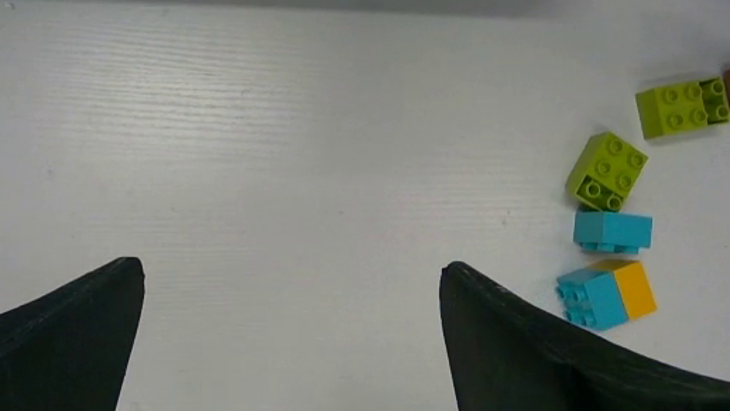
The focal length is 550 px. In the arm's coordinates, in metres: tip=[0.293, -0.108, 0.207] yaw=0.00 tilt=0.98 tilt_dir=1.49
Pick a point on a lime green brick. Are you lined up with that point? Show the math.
Lime green brick: pixel (606, 171)
Where the gripper would land if lowered straight down: (262, 266)
Gap right in the image ≈ 0.211 m
Gap up in the image ≈ 0.060 m
Image right, in the arm's axes = (cos(yaw), sin(yaw)) = (cos(0.00), sin(0.00)) = (1.000, 0.000)
Image up, in the arm's axes = (-sin(yaw), cos(yaw)) = (0.000, 1.000)
Move = gap right * image right + gap up * image up = 0.211 * (1.000, 0.000) + 0.060 * (0.000, 1.000) = (0.211, 0.060) m
Target = tip + move = (0.293, -0.108) + (0.211, 0.060) = (0.504, -0.048) m
Distance to move = sqrt(0.211^2 + 0.060^2) = 0.219 m
Lined up (within 0.02 m)? 0.219 >= 0.02, so no
